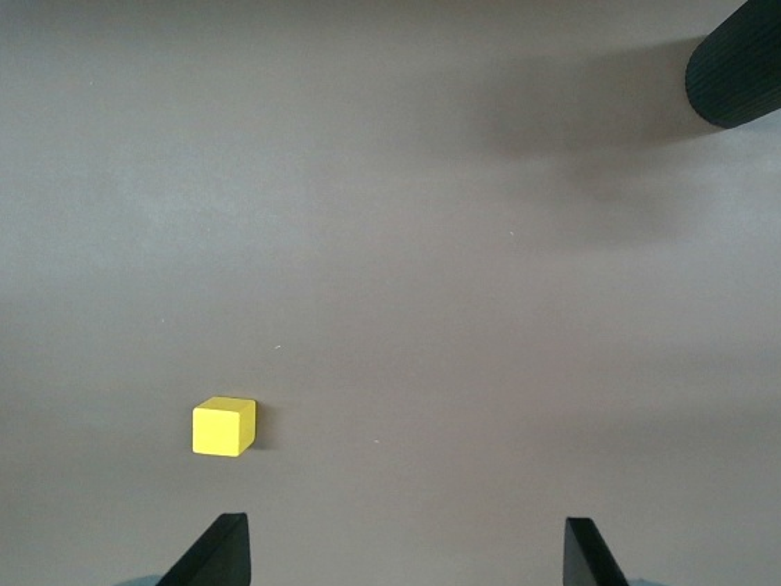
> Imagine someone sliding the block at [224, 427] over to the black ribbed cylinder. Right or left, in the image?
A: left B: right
B: right
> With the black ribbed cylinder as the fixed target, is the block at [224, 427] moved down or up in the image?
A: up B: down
A: up
